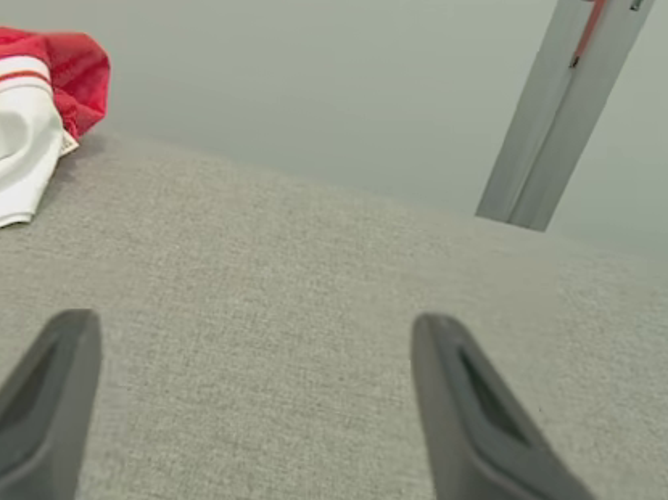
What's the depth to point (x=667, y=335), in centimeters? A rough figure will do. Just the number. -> 41
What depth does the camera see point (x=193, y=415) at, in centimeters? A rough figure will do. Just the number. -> 27
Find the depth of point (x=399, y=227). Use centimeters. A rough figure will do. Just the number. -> 45
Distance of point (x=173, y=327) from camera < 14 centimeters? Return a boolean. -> false
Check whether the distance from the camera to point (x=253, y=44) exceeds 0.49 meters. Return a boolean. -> true
